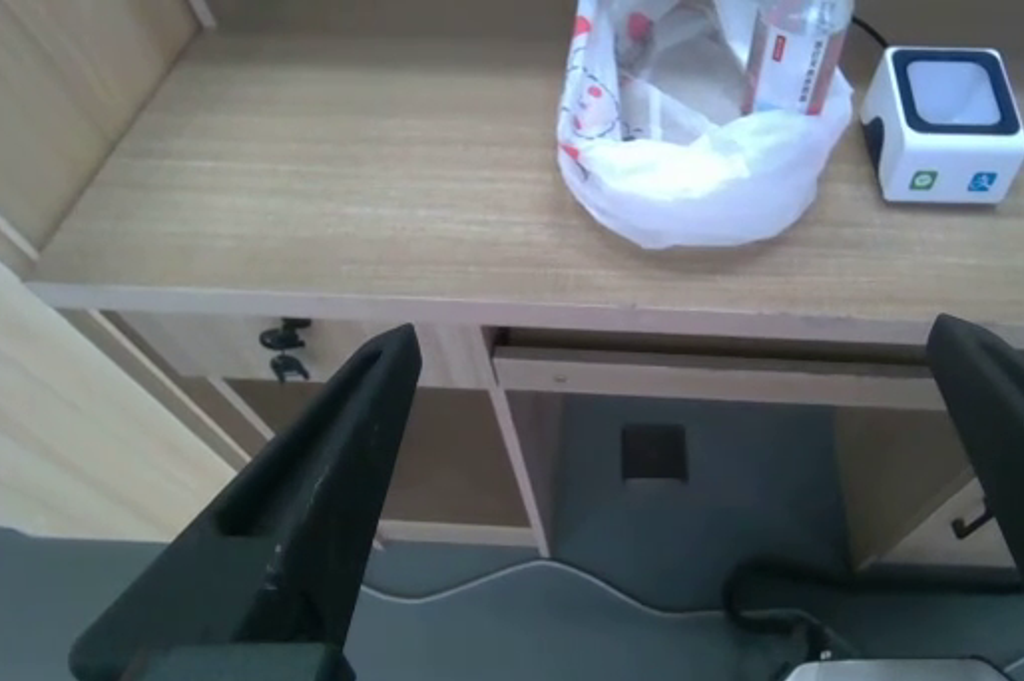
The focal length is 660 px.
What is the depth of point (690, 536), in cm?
110.6
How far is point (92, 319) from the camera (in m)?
0.54
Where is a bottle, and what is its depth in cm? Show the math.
Location: (783, 30)
Edge pixels: (752, 50), (837, 62)
Apparent span = √((837 - 752)² + (62 - 50)²) = 86 px
True span ≈ 5.3 cm
Depth = focal length × true span / apparent span = 660 × 5.3 / 86 = 40.7 cm
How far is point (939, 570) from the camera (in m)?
1.08
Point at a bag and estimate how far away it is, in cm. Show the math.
Location: (692, 176)
Edge pixels: (558, 124), (847, 124)
Apparent span = 847 - 558 = 289 px
True span ≈ 20.0 cm
Depth = focal length × true span / apparent span = 660 × 20.0 / 289 = 45.7 cm
